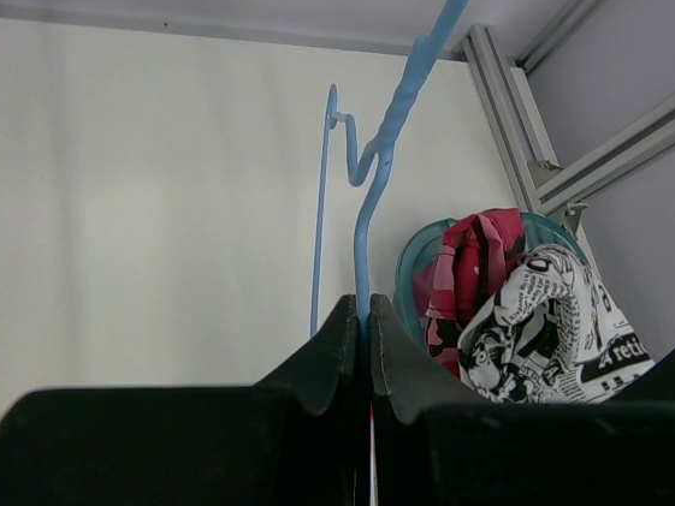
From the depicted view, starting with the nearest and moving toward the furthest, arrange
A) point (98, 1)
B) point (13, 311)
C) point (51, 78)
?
point (13, 311)
point (51, 78)
point (98, 1)

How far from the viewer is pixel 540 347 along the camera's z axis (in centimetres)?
38.8

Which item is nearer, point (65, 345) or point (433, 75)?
point (65, 345)

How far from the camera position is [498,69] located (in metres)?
0.68

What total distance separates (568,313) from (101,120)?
487mm

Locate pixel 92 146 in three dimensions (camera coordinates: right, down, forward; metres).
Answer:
(-0.250, -0.109, 0.488)

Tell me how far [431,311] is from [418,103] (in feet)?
1.17

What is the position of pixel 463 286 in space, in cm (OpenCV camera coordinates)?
(10.8, 2.9, 39.7)

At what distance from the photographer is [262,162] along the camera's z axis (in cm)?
54.1

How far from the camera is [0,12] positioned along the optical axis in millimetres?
522

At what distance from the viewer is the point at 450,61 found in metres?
0.70

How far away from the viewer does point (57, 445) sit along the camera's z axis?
0.03 meters

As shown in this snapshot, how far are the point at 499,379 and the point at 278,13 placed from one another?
52.0cm

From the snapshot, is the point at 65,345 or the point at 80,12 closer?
the point at 65,345

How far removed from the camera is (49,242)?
44.4cm

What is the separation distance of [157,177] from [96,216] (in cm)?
7.1

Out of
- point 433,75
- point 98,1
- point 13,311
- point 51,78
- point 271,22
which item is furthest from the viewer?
point 433,75

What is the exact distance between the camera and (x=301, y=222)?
1.735 ft

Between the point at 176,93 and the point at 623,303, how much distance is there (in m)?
0.66

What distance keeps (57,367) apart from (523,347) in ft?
1.30

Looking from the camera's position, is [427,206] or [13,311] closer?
[13,311]

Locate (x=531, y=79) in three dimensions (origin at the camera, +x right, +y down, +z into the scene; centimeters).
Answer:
(33.3, -29.8, 78.4)

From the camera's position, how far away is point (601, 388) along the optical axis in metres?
0.45
